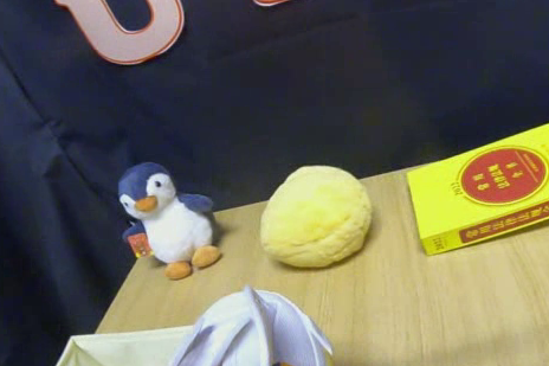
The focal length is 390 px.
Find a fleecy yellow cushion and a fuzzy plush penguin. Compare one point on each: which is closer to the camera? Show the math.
Fleecy yellow cushion: pixel (315, 219), depth ~ 50.4 cm
Fuzzy plush penguin: pixel (173, 213), depth ~ 64.7 cm
Comparison: 50.4 < 64.7
Closer: fleecy yellow cushion
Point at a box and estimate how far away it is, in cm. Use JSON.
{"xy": [504, 187], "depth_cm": 44.4}
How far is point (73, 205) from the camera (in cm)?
98.9
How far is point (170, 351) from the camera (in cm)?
32.2
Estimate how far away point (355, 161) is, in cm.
78.2
